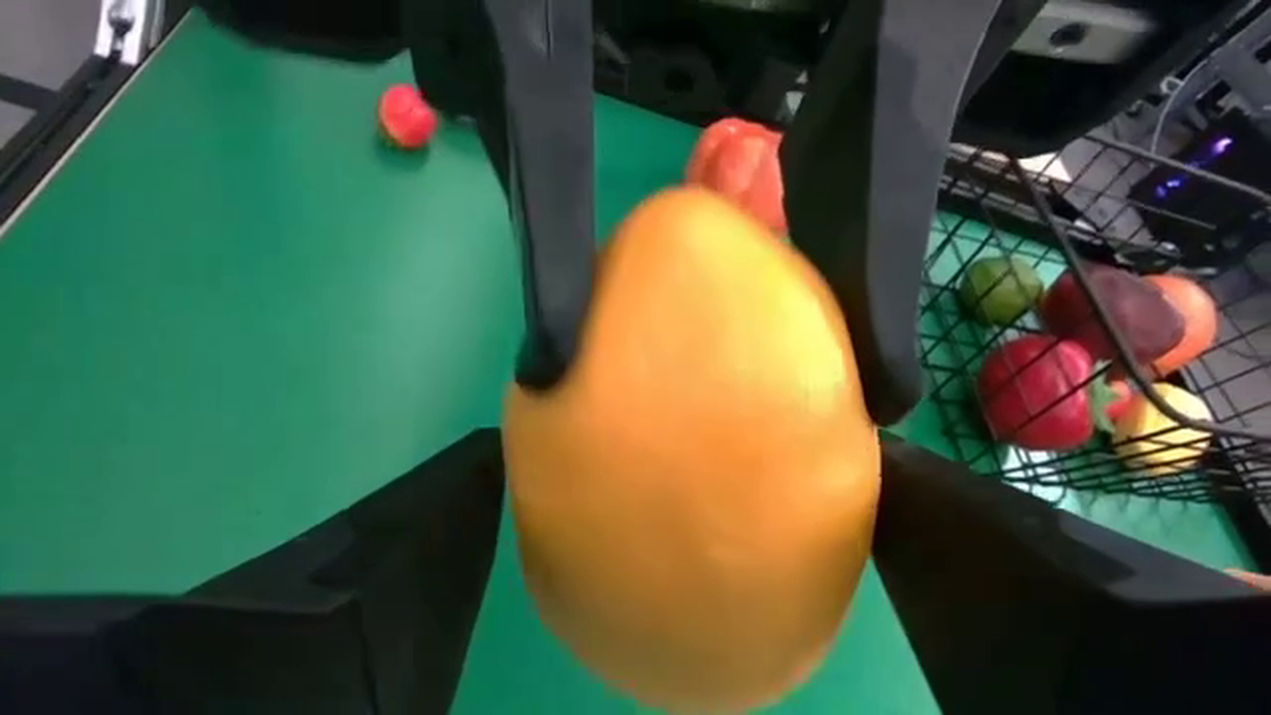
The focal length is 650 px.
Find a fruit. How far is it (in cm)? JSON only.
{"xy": [684, 477], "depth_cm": 7.8}
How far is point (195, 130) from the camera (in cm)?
31.9
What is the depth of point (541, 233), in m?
0.078
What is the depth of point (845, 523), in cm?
8.4
